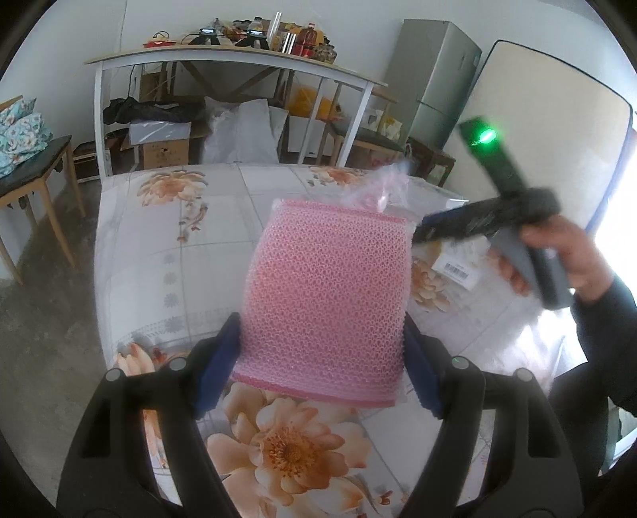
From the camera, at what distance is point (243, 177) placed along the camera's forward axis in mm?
364

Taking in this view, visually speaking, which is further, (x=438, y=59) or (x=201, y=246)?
(x=438, y=59)

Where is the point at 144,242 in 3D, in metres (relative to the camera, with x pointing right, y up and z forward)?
(-0.188, 0.012, 0.213)

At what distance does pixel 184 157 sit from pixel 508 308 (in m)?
1.26

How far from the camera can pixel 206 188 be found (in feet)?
1.03

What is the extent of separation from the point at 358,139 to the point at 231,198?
1052 millimetres

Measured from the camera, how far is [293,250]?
126 millimetres

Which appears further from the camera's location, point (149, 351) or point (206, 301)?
point (206, 301)

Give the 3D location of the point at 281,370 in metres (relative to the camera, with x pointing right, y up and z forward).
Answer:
(-0.018, -0.054, 0.103)

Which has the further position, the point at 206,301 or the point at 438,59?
the point at 438,59

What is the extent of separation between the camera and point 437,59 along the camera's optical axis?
4.486 ft

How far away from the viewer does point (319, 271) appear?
12.0 centimetres

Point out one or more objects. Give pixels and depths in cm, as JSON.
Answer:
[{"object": "white shelf", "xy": [238, 55], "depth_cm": 61.1}, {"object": "floral table", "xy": [159, 247], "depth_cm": 21.4}, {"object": "pink bubble-wrap sheet", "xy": [327, 299], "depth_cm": 11.3}]

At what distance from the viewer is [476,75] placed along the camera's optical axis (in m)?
1.46

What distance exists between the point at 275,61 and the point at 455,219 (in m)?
0.88

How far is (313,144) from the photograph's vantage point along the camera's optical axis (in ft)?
5.57

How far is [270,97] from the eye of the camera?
1.79m

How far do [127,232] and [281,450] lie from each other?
0.28 meters
